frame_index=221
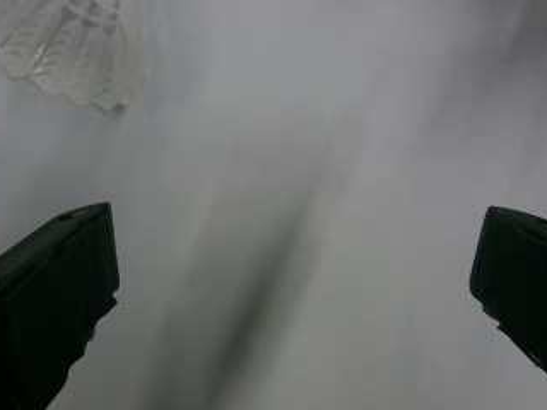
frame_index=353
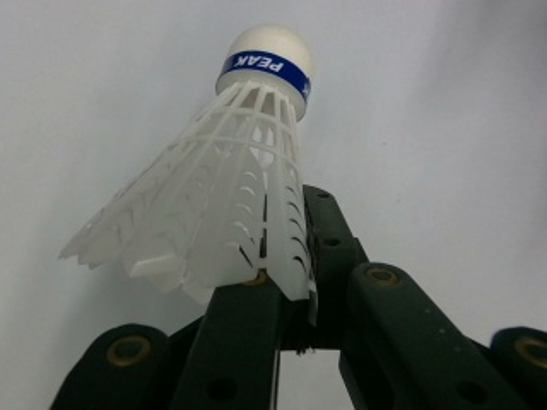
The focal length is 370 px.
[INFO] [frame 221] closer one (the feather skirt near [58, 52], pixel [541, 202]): the feather skirt near [58, 52]
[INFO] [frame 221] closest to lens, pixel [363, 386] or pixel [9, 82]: pixel [9, 82]
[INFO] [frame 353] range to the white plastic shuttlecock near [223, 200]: 81 mm
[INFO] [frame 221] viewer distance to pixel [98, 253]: 81 mm
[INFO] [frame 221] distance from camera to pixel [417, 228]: 168 mm
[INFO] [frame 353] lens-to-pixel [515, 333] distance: 63 mm
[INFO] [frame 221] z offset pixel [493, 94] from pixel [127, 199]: 37 mm
